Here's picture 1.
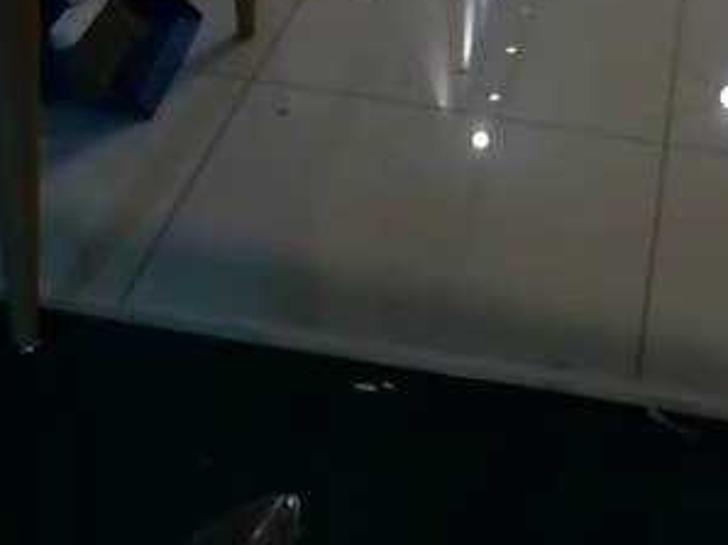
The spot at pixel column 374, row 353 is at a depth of 108.0 cm.
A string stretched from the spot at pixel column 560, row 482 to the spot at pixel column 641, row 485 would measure 7.8 cm.
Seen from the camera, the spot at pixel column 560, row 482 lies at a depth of 94.9 cm.
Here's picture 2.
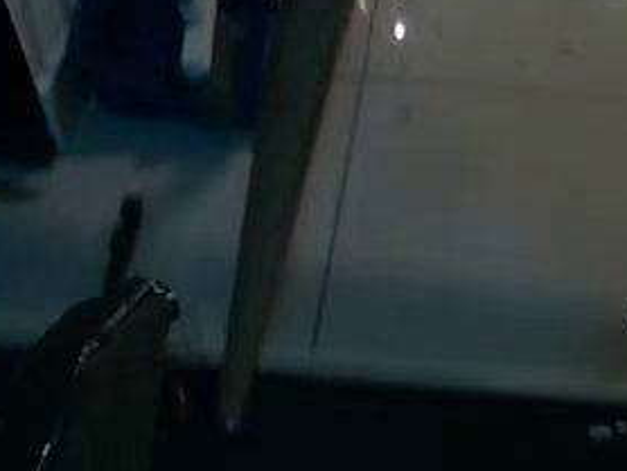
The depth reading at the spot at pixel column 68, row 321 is 9.9 cm.
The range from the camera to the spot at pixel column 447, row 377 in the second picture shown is 97.1 cm.
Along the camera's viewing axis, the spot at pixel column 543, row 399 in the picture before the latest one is 102.2 cm out.
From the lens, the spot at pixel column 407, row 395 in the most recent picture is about 96.0 cm away.
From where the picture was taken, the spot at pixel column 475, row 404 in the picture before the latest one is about 102.1 cm away.
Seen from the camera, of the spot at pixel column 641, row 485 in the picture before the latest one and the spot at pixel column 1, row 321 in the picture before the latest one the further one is the spot at pixel column 1, row 321 in the picture before the latest one.
